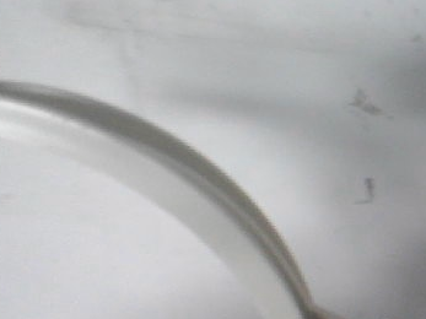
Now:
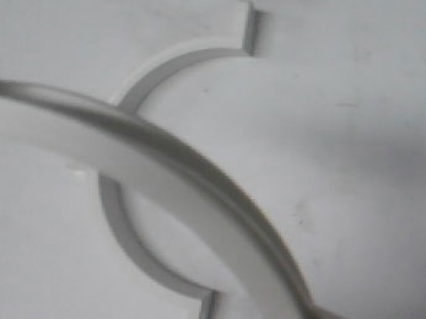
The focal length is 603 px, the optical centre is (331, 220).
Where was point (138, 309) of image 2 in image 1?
out of view
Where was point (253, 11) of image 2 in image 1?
out of view
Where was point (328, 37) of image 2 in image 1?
out of view
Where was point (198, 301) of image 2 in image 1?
out of view
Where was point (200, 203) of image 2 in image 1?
moved
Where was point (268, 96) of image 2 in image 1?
out of view
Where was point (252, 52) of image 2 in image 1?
out of view
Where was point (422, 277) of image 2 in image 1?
out of view
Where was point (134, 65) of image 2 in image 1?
out of view
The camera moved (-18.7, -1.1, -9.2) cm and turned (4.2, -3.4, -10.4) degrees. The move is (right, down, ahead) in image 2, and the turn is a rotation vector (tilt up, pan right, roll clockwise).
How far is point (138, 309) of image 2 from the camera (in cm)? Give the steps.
Match in image 1: out of view, so can't triangulate
Estimated depth ≈ 29.1 cm
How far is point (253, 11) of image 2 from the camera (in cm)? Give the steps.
Match in image 1: out of view, so can't triangulate
Estimated depth ≈ 27.4 cm
